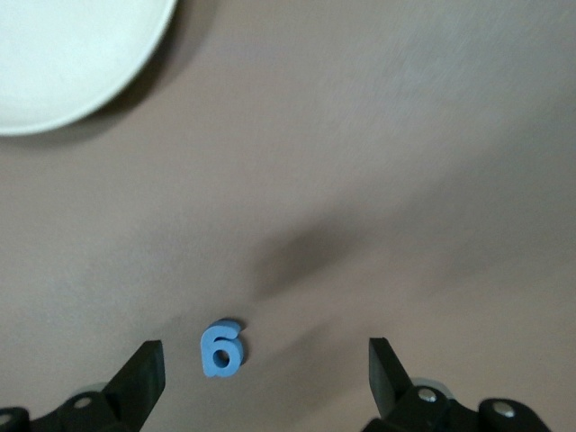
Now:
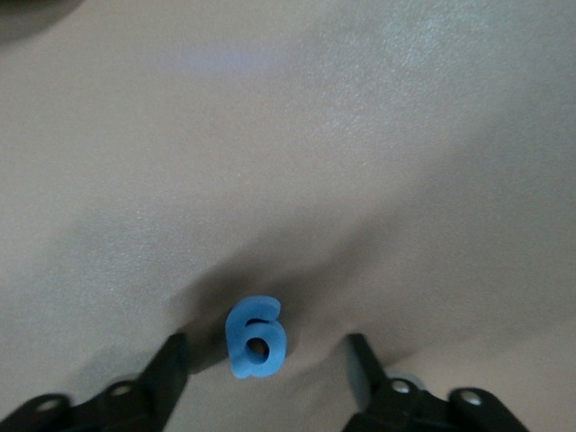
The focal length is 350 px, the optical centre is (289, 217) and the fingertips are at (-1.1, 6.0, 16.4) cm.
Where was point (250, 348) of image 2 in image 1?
[217, 356]
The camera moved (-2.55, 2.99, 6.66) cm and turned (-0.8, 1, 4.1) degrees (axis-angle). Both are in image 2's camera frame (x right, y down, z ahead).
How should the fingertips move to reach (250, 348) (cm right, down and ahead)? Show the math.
Same point in image 1: (217, 356)
Lens distortion: small
With the camera's turn undone = (217, 356) rotated by (0.8, -1, -4.1) degrees = (221, 356)
Disparity in x = 221 - 250 = -29 px
Pixels from centre = 221 - 289 = -68 px
Depth = (focal length × move right - pixels from centre × move ahead) / disparity = (350 × (-2.55) - (-68) × 6.66) / (-29) = (-892.5 - (-452.88)) / (-29) = -439.62 / (-29) = 15.2 cm
Right of the camera = (x - centre x) × depth / focal length = (250 - 289) × 15.2 / 350 = -1.7 cm
Down from the camera = (y - centre y) × depth / focal length = (348 - 217) × 15.2 / 350 = 5.7 cm
From the fingertips = (right, down, depth) - fingertips = (-1.7, 5.7, 15.2) - (-1.1, 6.0, 16.4) = (-0.6, -0.3, -1.2) cm
Would the fingertips close on that exact spot? yes
